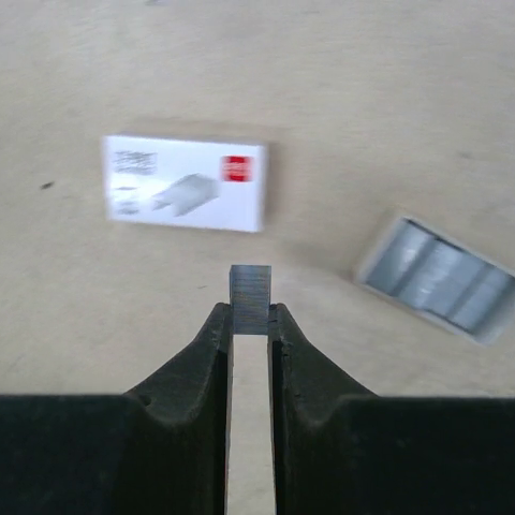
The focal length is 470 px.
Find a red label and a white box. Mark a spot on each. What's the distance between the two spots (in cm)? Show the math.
Red label: at (236, 165), depth ~ 15.5 cm
White box: at (182, 182), depth ~ 15.9 cm
Offset in the image plane ~ 1.9 cm
Depth offset = 15.9 - 15.5 = 0.4 cm
Total distance = sqrt(offset in the image plane**2 + depth offset**2) = sqrt(1.9**2 + 0.4**2) = 1.9 cm
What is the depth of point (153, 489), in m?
0.044
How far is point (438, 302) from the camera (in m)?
0.172
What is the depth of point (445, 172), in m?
0.165
